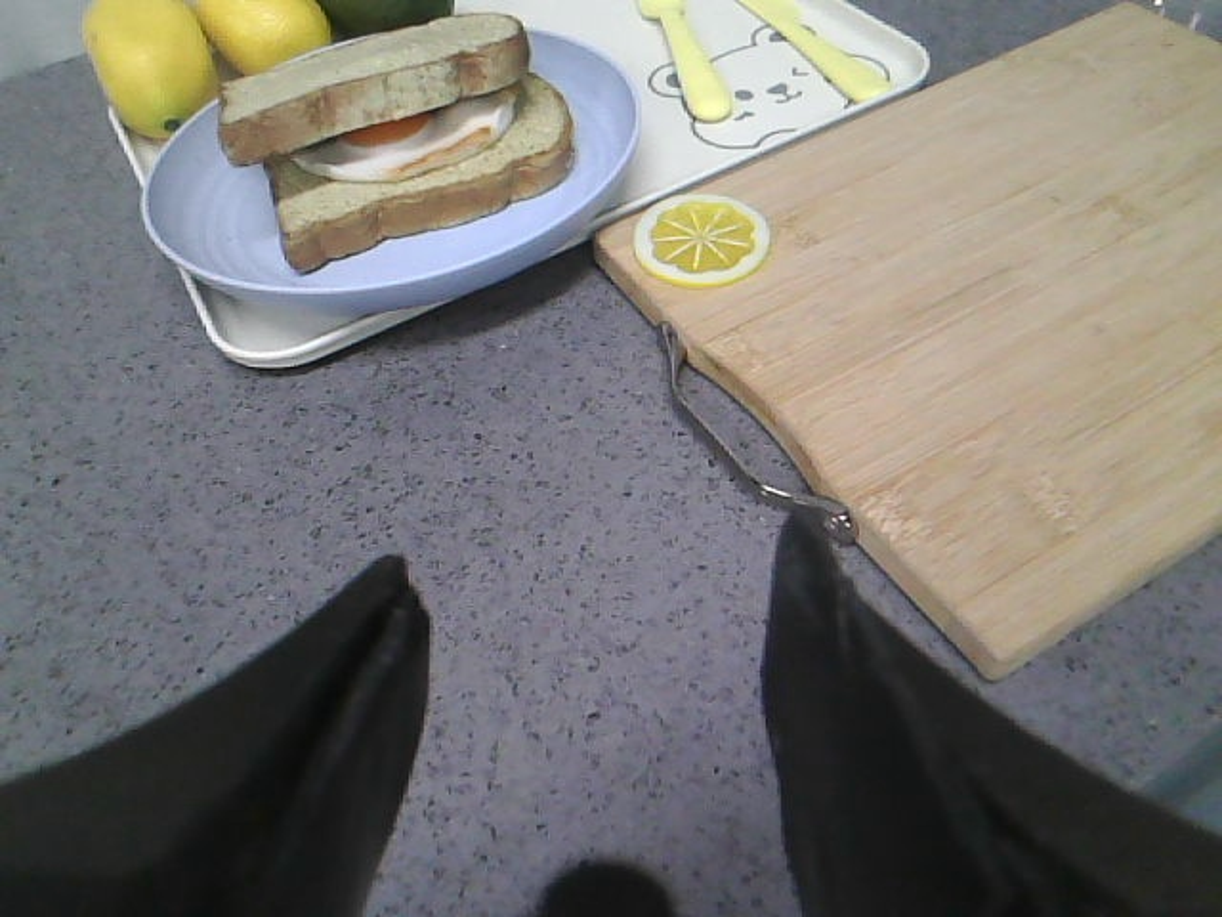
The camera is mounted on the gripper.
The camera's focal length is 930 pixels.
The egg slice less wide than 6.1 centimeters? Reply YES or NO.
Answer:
YES
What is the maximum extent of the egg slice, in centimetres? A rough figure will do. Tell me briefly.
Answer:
That's around 9 centimeters.
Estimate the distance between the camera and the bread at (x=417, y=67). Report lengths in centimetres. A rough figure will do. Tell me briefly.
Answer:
I'd estimate 39 centimeters.
